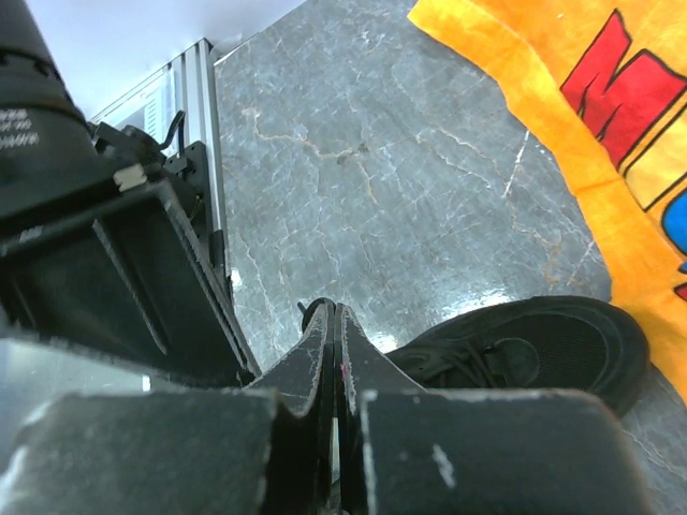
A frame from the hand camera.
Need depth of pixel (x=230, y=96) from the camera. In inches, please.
It's roughly 22.9in from the lens.

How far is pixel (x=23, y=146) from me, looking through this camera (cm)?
Close to 14.7cm.

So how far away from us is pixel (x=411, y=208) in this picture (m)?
About 0.390m from the camera.

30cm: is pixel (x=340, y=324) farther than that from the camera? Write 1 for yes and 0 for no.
0

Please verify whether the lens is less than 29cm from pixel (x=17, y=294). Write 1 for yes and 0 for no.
1

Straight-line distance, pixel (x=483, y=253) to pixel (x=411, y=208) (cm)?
I'd say 8.1cm.

